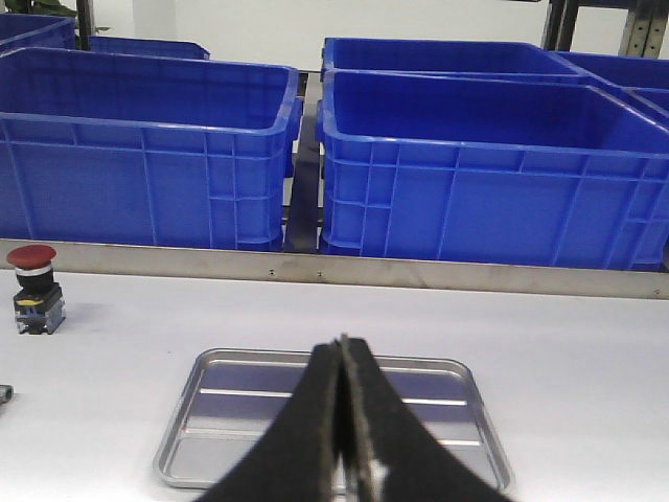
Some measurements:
1. Answer this for the image: the spot at x=179, y=334 closer to the camera than the spot at x=348, y=89?
yes
2. Depth reading at the spot at x=440, y=421? A rough figure will do. Spell it out.
three hundred ninety-one millimetres
3. Tell me the distance from the viewpoint to the spot at x=146, y=469. A rough figure will do. Spell it out.
three hundred thirty-four millimetres
4. In terms of depth, which comes first from the camera: the spot at x=74, y=186 or the spot at x=194, y=103?
the spot at x=74, y=186
5. does the camera sit more than 300 millimetres from the spot at x=635, y=386
yes
6. Could you work out the distance between the spot at x=179, y=334 and the spot at x=348, y=89? A rough figure will do. Spell it out.
four hundred fifty-five millimetres
7. If I drew a straight line from the spot at x=74, y=186 to the spot at x=440, y=421, how long would it be? A rough figure will do. Spell it out.
four hundred thirty-five millimetres
